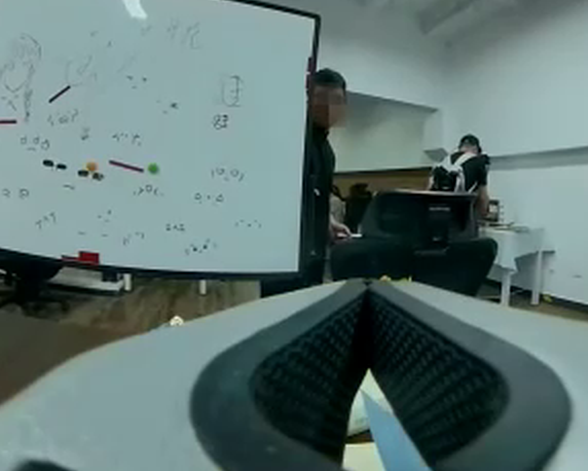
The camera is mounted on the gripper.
For this photo, is the point at (327, 60) or the point at (249, 256) closer to the camera?

point at (249, 256)

Is the point at (109, 107) less than 3.9 feet out from the lens? (Y/N)

Y.

What's the range from the camera to the point at (533, 219) in feet? Digits only.

8.0

The point at (504, 233) from the point at (249, 256), distance in feet? Digits only.

7.1

Guess how far the point at (159, 13) is from the lens. Give it in feet. Digits only.

2.6

distance camera the point at (504, 233)
Give it in feet. Digits only.

7.2

How far from the camera would you say the point at (519, 175) is in feet? Digits only.

8.2

